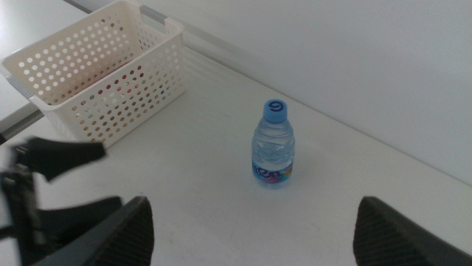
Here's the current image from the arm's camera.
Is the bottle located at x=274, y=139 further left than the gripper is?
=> no
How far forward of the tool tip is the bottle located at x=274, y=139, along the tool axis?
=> approx. 32.3 cm
